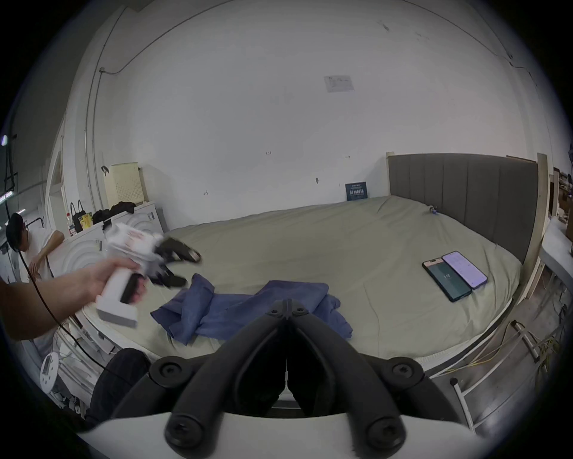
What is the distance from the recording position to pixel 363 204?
100.3 centimetres

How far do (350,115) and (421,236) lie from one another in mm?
1088

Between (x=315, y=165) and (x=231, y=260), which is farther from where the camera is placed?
(x=315, y=165)

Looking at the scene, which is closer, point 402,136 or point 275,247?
point 275,247

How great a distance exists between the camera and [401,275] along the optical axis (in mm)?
369

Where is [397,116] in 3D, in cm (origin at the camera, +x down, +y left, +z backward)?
(-94.9, -92.3, -100.5)

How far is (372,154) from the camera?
1157 mm

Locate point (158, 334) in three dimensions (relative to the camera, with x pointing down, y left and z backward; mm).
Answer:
(277, 340, -308)

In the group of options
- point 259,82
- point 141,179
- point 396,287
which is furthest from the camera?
point 141,179

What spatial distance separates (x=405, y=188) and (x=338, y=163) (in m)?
0.541

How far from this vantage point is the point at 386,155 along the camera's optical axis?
1141 millimetres

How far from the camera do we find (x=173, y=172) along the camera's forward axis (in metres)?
1.357

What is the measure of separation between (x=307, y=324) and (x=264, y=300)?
0.277 metres

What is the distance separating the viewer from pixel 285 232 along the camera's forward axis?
80.8 centimetres

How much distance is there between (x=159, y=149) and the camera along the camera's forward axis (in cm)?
128.3

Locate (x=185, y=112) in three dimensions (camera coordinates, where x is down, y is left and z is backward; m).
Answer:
(-1.096, 0.943, -1.144)

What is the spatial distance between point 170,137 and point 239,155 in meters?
0.805

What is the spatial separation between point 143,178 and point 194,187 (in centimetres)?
77.6

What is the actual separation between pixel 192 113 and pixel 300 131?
3.339ft

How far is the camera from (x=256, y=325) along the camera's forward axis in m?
0.077

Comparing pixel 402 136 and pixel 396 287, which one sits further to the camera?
pixel 402 136

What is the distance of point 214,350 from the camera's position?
0.269 meters

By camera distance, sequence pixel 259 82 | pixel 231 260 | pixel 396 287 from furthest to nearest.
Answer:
pixel 259 82
pixel 231 260
pixel 396 287
